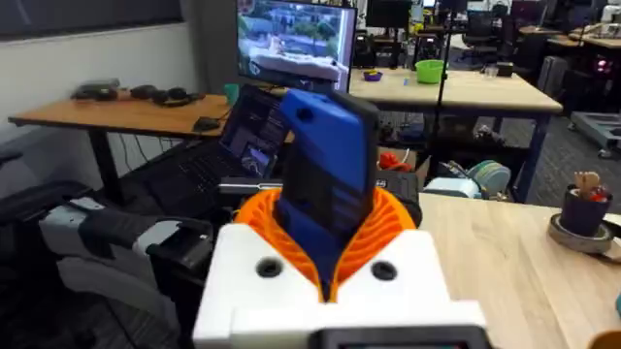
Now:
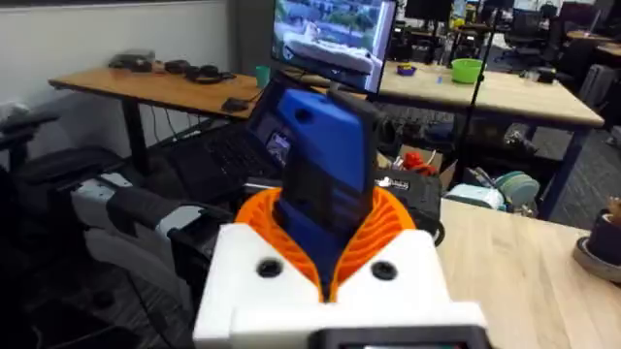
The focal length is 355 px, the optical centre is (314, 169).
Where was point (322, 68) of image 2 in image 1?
[290, 80]
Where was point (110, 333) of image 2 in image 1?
out of view
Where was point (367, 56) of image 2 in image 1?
[333, 64]
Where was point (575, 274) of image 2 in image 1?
[553, 250]
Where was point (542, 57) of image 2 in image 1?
[499, 54]
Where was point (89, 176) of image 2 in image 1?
[58, 203]
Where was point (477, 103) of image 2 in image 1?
[444, 100]
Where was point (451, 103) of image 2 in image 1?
[419, 102]
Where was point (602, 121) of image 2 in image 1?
[561, 107]
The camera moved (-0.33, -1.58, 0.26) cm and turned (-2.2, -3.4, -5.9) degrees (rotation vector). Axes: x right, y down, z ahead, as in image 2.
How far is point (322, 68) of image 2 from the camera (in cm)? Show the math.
Match in image 1: (290, 80)
Lens distortion: small
Corrected for the turn = (290, 80) rotated by (2.2, 3.4, 5.9) degrees = (321, 65)
Shift in y = 65 - 68 = -3 px, too small to triangulate
Depth: about 153.0 cm
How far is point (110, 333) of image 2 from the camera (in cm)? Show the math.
Match in image 1: out of view, so can't triangulate
Depth: about 125.9 cm
